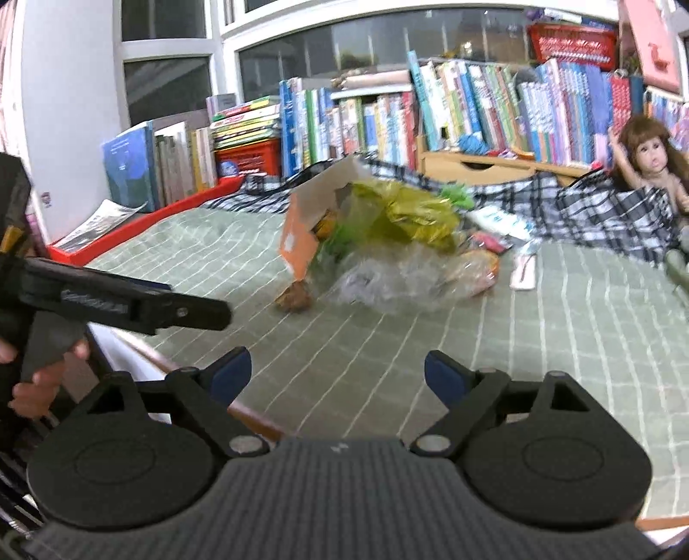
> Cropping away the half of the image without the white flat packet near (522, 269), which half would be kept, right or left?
Right.
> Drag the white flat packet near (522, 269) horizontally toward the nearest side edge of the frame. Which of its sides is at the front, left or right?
Right.
